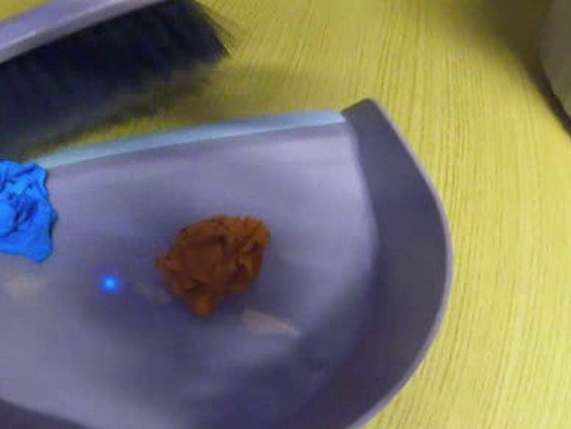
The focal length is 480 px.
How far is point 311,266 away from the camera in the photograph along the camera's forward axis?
0.577 ft

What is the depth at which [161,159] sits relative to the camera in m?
0.188

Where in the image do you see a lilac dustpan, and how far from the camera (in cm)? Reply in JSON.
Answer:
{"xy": [159, 330], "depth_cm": 15.8}

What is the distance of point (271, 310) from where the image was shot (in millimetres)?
166

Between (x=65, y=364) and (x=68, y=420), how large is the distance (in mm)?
24

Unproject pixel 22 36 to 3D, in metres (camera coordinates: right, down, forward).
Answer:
(-0.093, -0.083, 0.151)

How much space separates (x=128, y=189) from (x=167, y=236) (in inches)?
1.16

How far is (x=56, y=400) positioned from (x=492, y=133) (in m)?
0.230

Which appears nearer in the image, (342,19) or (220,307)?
(220,307)

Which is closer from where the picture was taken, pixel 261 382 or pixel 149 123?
pixel 261 382

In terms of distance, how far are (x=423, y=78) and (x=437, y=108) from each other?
0.92 inches

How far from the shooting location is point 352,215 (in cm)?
18.6

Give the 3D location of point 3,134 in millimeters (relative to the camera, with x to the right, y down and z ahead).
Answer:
(-118, -44, 176)

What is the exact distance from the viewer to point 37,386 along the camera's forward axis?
14.2 centimetres

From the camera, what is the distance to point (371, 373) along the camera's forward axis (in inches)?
5.54

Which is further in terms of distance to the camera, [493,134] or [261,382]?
[493,134]

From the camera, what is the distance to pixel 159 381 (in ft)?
0.489

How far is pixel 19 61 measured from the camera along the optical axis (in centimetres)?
16.2
